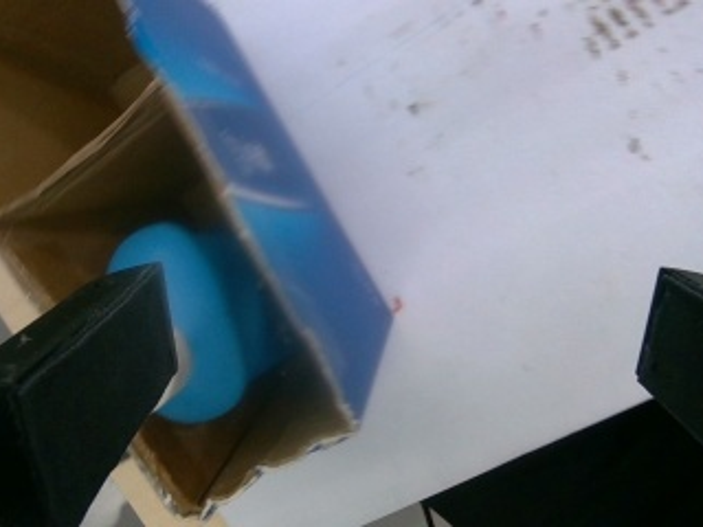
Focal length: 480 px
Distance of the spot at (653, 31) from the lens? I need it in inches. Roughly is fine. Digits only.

11

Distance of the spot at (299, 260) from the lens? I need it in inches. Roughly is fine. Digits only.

9

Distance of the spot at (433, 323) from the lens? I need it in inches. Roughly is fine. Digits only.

14

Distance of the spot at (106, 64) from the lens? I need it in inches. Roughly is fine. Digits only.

12

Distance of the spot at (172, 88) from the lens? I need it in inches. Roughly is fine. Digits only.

7

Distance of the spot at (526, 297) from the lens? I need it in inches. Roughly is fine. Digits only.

13

